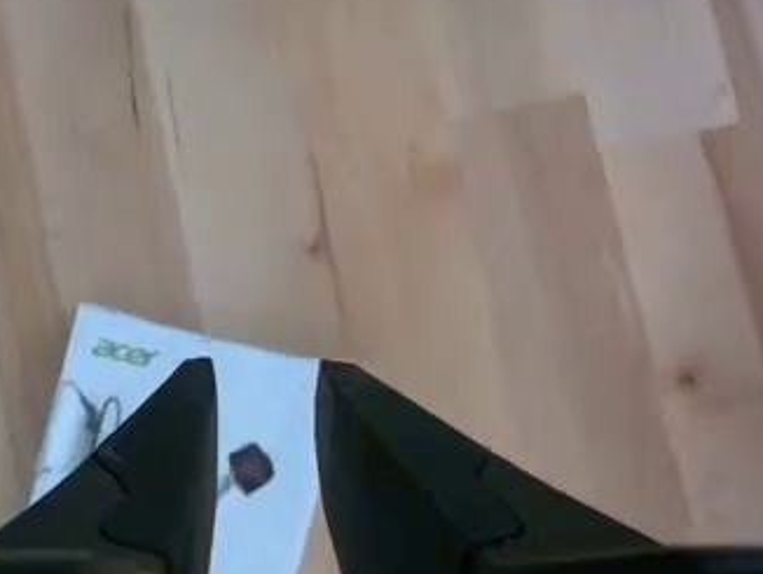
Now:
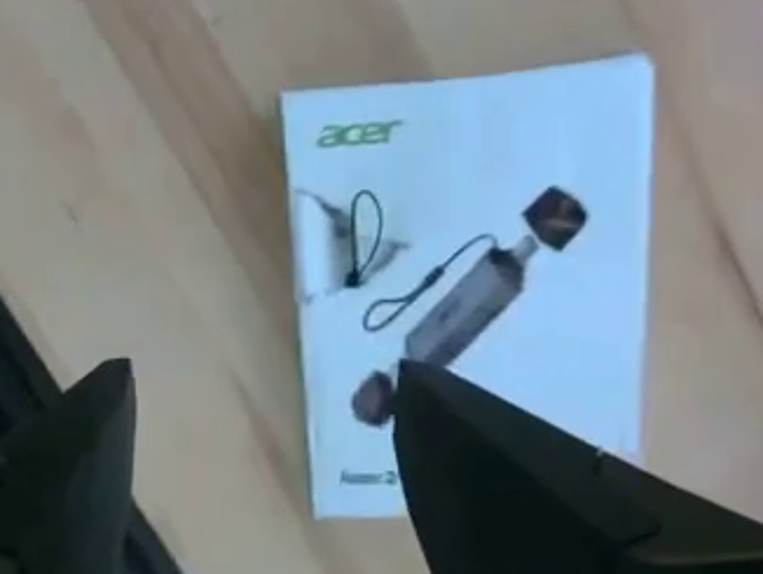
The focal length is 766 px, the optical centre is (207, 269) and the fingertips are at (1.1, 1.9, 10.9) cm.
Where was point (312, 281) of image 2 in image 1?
[53, 456]
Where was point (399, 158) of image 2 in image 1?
[148, 381]
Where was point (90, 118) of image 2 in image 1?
out of view
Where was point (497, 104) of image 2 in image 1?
[232, 367]
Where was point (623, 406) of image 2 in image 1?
out of view
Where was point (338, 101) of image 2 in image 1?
[117, 323]
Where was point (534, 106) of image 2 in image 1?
[257, 378]
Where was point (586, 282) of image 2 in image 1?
[260, 527]
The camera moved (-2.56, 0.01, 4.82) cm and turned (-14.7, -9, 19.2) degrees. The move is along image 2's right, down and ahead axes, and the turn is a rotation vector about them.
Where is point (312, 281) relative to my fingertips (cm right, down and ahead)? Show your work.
Match in image 1: (53, 456)
Lens distortion: small
Without the rotation = (53, 456) rotated by (14.7, 9, -19.2) degrees = (211, 276)
Disparity in x = 211 - 312 = -101 px
Pixels from centre = 211 - 207 = 4 px
Depth = (focal length · move right - pixels from centre · move ahead) / disparity = (766 · (-2.56) - 4 · 4.82) / (-101) = (-1960.96 - 19.28) / (-101) = -1980.24 / (-101) = 19.6 cm
Right of the camera = (x - centre x) · depth / focal length = (312 - 207) · 19.6 / 766 = 2.7 cm
Down from the camera = (y - centre y) · depth / focal length = (281 - 269) · 19.6 / 766 = 0.3 cm
From the fingertips = (right, down, depth) - fingertips = (2.7, 0.3, 19.6) - (1.1, 1.9, 10.9) = (1.6, -1.6, 8.7) cm
Between the fingers? no
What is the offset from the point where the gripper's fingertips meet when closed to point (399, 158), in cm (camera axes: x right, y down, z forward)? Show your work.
Match in image 1: (148, 381)
Lens distortion: small
Without the rotation = (148, 381) rotated by (14.7, 9, -19.2) degrees = (274, 180)
Disparity in x = 274 - 399 = -125 px
Pixels from centre = 274 - 207 = 67 px
Depth = (focal length · move right - pixels from centre · move ahead) / disparity = (766 · (-2.56) - 67 · 4.82) / (-125) = (-1960.96 - 322.94) / (-125) = -2283.9 / (-125) = 18.3 cm
Right of the camera = (x - centre x) · depth / focal length = (399 - 207) · 18.3 / 766 = 4.6 cm
Down from the camera = (y - centre y) · depth / focal length = (158 - 269) · 18.3 / 766 = -2.7 cm
From the fingertips = (right, down, depth) - fingertips = (4.6, -2.7, 18.3) - (1.1, 1.9, 10.9) = (3.5, -4.6, 7.4) cm
Between the fingers? no
